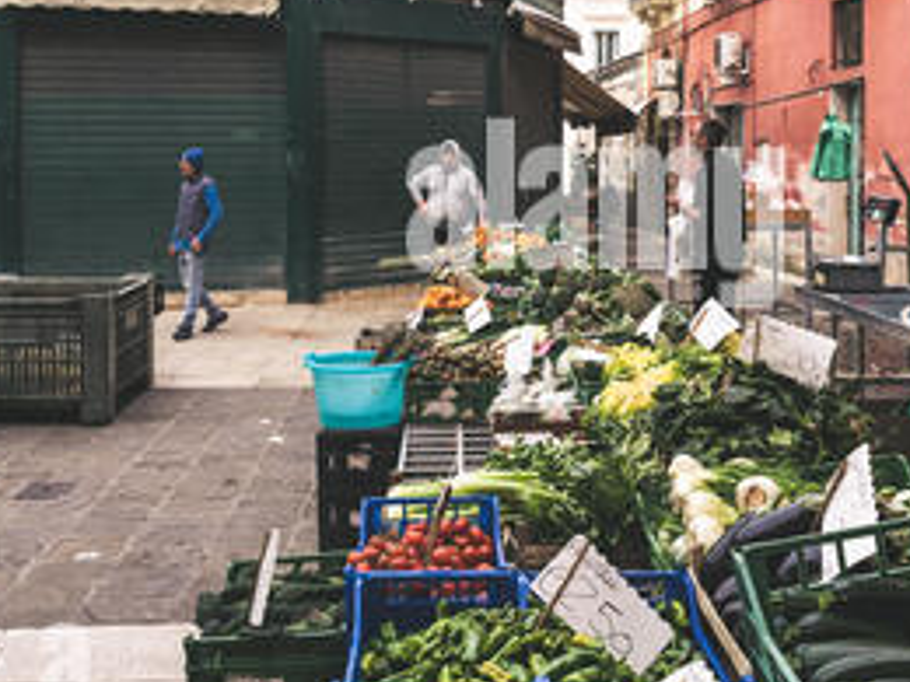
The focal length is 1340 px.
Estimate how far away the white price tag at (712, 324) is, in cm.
599.8
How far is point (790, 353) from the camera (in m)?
5.039
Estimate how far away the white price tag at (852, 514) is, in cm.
323.2
